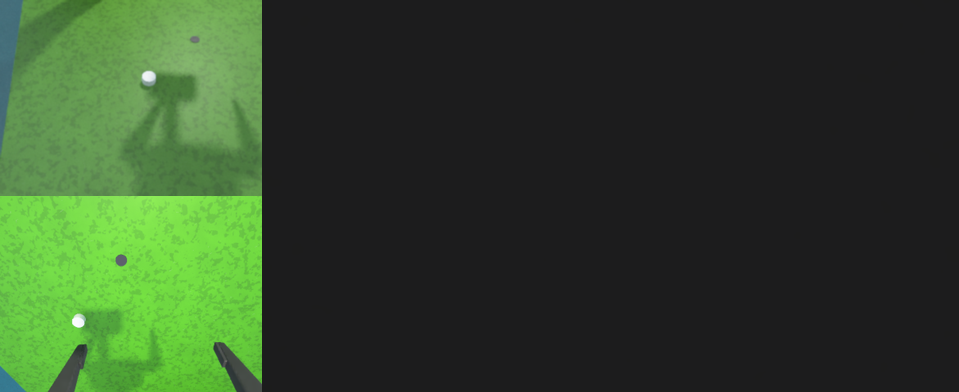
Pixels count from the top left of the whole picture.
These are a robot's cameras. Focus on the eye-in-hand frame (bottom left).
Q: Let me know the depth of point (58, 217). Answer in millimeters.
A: roughly 358 mm
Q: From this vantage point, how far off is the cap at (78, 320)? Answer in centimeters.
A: roughly 44.7 cm
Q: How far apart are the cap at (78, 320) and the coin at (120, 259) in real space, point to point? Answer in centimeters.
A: roughly 17.4 cm
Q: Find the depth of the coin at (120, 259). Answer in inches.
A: roughly 15.4 in
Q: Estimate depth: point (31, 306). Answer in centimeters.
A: roughly 44.7 cm
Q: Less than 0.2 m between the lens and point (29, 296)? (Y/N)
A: N
